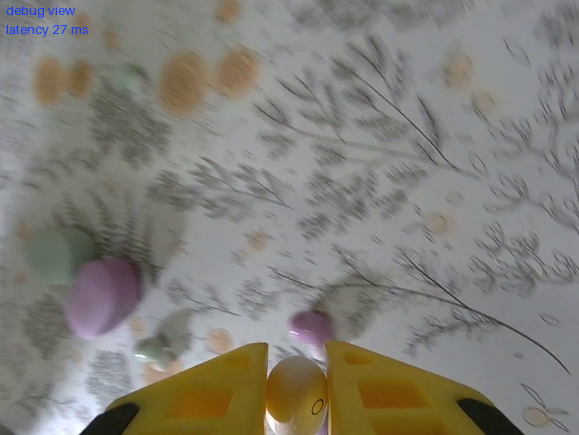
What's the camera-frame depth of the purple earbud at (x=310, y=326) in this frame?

18.7 centimetres.

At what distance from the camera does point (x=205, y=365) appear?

7.8 centimetres.

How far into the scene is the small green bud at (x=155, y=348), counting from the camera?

24.4 centimetres.

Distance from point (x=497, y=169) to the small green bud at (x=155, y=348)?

22.3 centimetres.

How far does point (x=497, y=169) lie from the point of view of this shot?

15.6 centimetres.

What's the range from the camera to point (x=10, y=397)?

35.2 centimetres.

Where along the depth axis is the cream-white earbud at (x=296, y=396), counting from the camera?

8.5 centimetres.

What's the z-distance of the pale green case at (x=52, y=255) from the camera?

26.5 centimetres.

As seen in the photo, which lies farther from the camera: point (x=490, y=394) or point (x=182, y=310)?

Point (x=182, y=310).

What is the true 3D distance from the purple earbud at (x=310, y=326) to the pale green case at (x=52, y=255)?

19.8 centimetres.

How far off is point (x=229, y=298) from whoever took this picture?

22.5 centimetres.

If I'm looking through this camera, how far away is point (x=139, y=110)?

25.4 centimetres.

